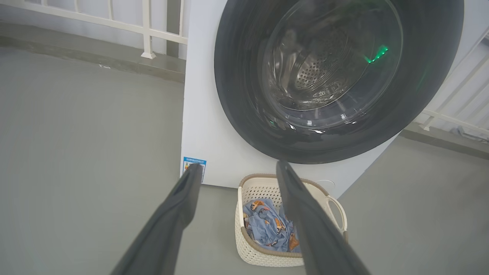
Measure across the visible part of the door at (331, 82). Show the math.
True size ~ 46.0 cm
Edge pixels: (215, 82), (442, 82)
Apparent size = 442 - 215 = 227 px
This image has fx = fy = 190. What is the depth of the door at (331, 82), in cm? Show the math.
Distance from the camera = focal length * true size / apparent size = 190 * 46.0 / 227 = 38.5 cm
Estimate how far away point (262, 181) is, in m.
0.575
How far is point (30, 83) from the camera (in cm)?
78.6
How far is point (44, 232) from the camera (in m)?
0.415
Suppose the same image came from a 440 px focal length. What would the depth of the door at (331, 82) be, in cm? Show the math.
Distance from the camera = focal length * true size / apparent size = 440 * 46.0 / 227 = 89.2 cm
